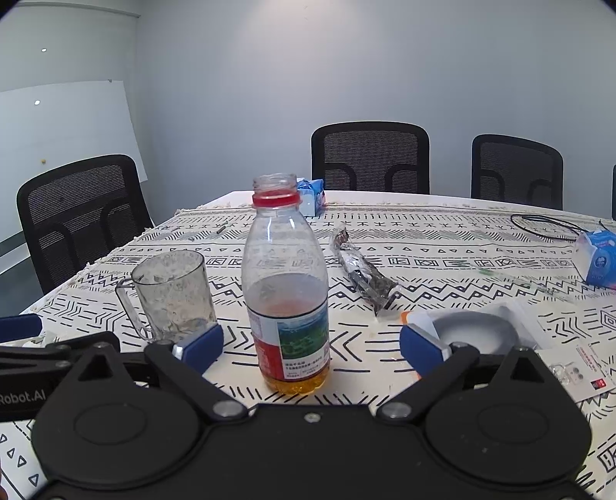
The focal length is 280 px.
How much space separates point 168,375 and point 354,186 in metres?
1.086

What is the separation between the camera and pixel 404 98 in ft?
4.728

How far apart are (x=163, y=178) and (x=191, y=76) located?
2.805ft

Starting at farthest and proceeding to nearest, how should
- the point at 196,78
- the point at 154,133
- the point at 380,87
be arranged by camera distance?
the point at 154,133, the point at 196,78, the point at 380,87

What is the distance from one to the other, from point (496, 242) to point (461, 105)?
4.319 ft

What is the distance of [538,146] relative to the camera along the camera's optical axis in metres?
0.870

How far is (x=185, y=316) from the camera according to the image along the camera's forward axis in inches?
9.91

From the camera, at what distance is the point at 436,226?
0.606 m

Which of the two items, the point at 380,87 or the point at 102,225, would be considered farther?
the point at 380,87

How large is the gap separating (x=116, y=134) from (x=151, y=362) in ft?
7.530

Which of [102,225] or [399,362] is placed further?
[102,225]

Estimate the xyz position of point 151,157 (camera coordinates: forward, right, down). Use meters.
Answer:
(2.004, -1.329, -0.852)

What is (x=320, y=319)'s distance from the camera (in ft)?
0.666

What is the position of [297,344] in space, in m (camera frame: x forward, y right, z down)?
(0.199, -0.011, 0.061)

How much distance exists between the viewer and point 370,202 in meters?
0.811

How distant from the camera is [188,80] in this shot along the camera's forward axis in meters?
1.704

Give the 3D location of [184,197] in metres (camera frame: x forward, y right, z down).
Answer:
(2.066, -1.007, -0.493)

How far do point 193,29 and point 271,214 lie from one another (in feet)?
7.844

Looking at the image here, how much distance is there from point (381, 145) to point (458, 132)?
0.793 metres

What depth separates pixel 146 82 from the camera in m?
1.769

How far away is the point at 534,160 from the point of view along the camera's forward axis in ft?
2.940

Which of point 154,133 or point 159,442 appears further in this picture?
point 154,133

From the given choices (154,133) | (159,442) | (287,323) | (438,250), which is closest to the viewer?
(159,442)
